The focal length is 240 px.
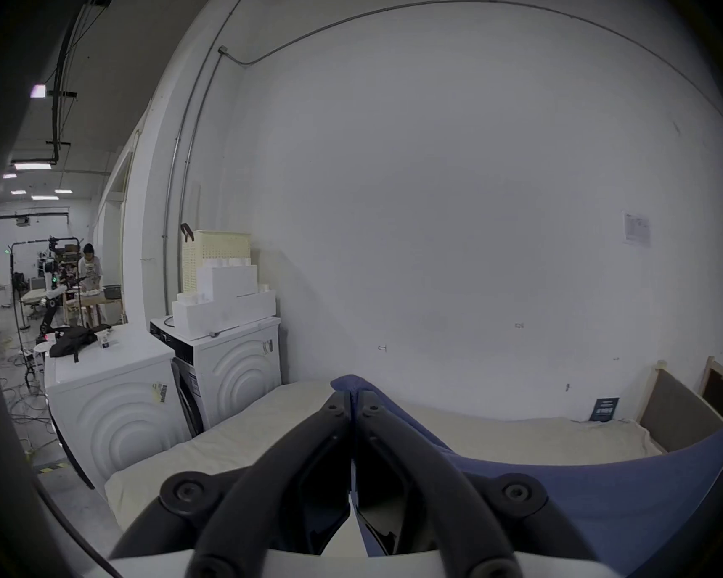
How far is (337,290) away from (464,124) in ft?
3.549

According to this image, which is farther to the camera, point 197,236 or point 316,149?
point 316,149

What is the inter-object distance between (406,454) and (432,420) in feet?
3.636

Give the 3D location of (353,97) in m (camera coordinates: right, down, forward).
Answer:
(-0.040, -1.140, 1.118)

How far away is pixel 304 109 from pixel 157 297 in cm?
164.7

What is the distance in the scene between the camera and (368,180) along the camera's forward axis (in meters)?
1.140

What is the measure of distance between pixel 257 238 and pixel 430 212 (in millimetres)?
1128

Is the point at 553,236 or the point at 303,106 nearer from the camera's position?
the point at 553,236

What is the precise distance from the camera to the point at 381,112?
3.495ft

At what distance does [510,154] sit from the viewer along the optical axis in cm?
83.8

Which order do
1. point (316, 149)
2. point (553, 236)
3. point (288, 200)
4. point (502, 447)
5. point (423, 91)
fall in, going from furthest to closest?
point (288, 200)
point (316, 149)
point (423, 91)
point (553, 236)
point (502, 447)

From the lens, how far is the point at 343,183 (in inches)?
47.19

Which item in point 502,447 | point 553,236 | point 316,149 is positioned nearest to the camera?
point 502,447

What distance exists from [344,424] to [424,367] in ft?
3.675

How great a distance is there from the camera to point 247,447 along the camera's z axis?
688 millimetres

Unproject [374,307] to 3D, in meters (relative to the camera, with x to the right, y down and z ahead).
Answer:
(0.066, 0.093, 1.191)

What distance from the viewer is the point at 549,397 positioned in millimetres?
839

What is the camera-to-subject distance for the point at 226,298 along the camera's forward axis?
101.1 centimetres

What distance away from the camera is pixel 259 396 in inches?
45.51

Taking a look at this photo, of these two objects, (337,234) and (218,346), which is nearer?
(218,346)

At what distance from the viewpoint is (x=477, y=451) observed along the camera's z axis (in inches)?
28.32

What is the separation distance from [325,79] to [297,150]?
56.6cm

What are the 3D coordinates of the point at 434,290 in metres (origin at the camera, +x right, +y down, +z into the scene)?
(0.333, 0.008, 1.060)
